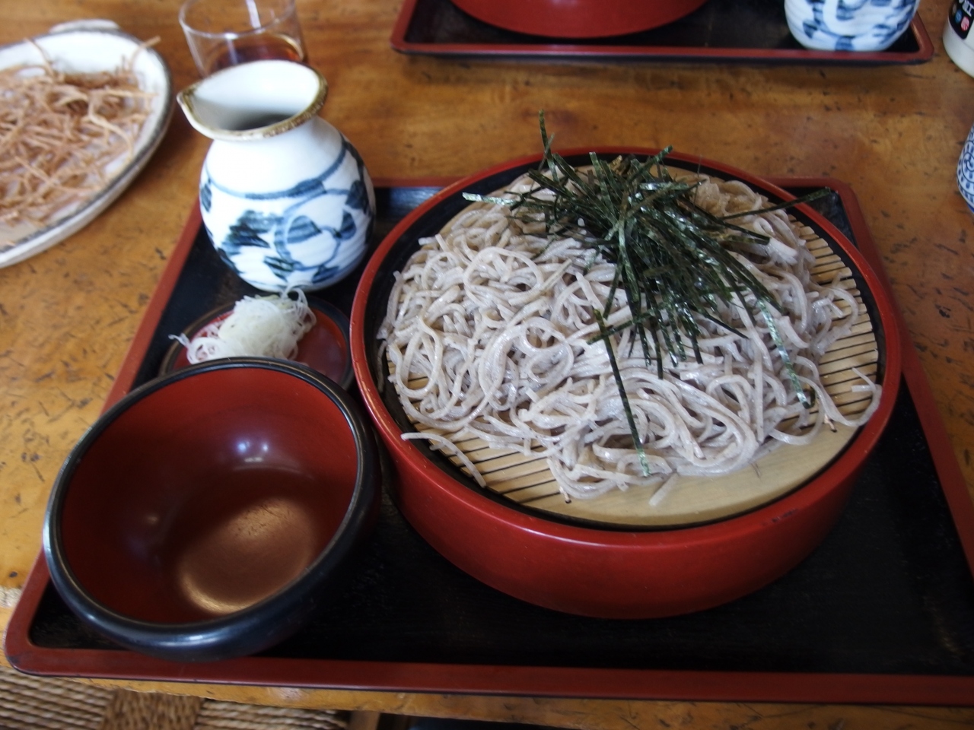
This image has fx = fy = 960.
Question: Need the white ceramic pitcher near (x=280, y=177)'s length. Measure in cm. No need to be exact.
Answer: approximately 12 centimetres

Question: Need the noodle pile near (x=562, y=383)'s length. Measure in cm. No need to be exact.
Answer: approximately 21 centimetres

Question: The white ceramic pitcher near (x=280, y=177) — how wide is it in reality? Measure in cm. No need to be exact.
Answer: approximately 8 centimetres

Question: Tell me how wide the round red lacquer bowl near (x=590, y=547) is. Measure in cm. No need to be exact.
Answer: approximately 19 centimetres

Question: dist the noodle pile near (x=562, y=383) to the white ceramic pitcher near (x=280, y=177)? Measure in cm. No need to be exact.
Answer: approximately 18 centimetres

